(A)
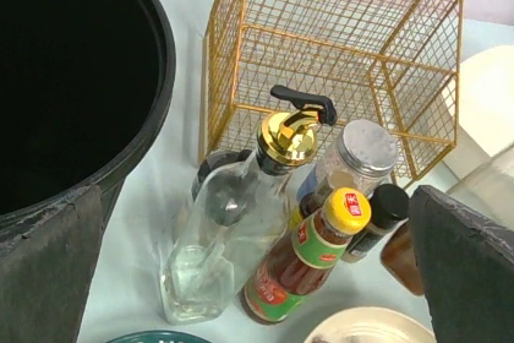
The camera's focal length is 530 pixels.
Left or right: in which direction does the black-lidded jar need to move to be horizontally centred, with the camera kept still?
Left.

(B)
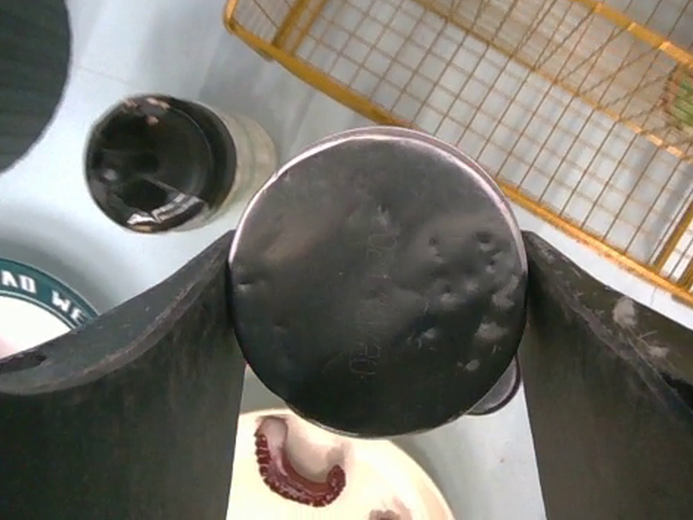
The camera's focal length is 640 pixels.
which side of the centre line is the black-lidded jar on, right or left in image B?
Left.

